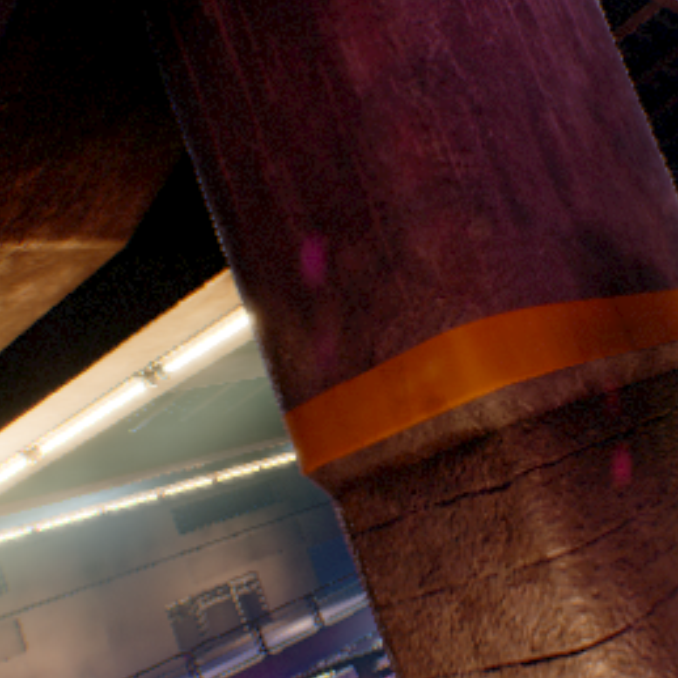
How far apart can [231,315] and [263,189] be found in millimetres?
2840

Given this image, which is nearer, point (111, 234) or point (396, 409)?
point (396, 409)

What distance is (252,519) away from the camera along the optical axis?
54.3m

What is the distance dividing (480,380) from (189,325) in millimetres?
3956

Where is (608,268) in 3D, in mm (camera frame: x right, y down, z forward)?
(1518, -393, 4517)

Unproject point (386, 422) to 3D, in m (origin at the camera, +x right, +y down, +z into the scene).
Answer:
(0.24, 0.40, 3.97)

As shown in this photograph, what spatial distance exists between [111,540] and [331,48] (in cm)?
4734

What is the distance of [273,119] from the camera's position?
4292 mm

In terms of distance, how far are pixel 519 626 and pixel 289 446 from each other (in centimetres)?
3390

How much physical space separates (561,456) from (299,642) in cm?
2638

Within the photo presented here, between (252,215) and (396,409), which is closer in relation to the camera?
(396,409)

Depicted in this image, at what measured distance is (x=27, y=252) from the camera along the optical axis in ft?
21.0

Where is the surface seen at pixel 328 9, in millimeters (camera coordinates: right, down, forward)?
(-16, -1510, 4004)

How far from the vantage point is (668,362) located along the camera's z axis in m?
4.71

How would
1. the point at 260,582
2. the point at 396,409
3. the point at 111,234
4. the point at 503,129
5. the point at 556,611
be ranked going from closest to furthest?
the point at 556,611
the point at 396,409
the point at 503,129
the point at 111,234
the point at 260,582

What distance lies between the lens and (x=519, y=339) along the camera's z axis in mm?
3719

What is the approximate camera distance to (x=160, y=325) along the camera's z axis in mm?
6884

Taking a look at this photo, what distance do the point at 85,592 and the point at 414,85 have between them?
46475 millimetres

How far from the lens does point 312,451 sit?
4.34m

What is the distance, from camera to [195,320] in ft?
23.1

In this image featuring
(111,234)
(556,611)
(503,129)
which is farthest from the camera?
(111,234)

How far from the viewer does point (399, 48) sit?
3984mm
